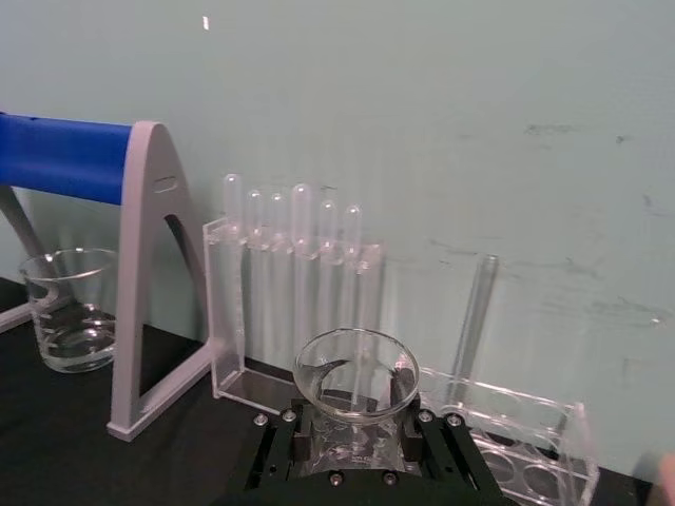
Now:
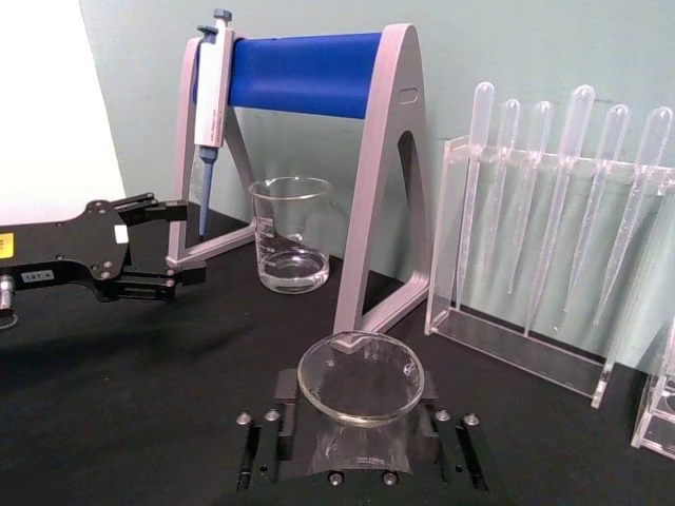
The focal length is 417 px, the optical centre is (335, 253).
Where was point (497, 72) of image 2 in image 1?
[253, 158]
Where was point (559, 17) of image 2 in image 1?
[291, 119]
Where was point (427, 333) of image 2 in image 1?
[216, 397]
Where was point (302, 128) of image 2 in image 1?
hidden
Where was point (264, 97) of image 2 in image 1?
[25, 176]
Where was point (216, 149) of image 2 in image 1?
out of view
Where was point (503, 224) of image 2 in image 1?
[277, 288]
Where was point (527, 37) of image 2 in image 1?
[271, 132]
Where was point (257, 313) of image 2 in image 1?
[32, 403]
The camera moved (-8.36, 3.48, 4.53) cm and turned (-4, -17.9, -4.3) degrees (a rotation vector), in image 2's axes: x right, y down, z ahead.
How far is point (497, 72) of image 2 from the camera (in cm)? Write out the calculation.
Match in image 1: (253, 158)
Lens distortion: small
With the camera's turn undone = (253, 158) rotated by (4, 17.9, 4.3) degrees = (393, 127)
Parallax in x = 393 - 497 = -104 px
Pixels from centre = 393 - 335 = 58 px
Depth = (focal length * move right - pixels from centre * move ahead) / parallax = (417 * (-8.36) - 58 * 4.53) / (-104) = (-3486.12 - 262.74) / (-104) = -3748.86 / (-104) = 36.0 cm
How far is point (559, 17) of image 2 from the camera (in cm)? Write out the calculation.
Match in image 1: (291, 119)
Lens distortion: small
With the camera's turn undone = (291, 119) rotated by (4, 17.9, 4.3) degrees = (435, 85)
Parallax in x = 435 - 559 = -124 px
Pixels from centre = 435 - 335 = 100 px
Depth = (focal length * move right - pixels from centre * move ahead) / parallax = (417 * (-8.36) - 100 * 4.53) / (-124) = (-3486.12 - 453) / (-124) = -3939.12 / (-124) = 31.8 cm
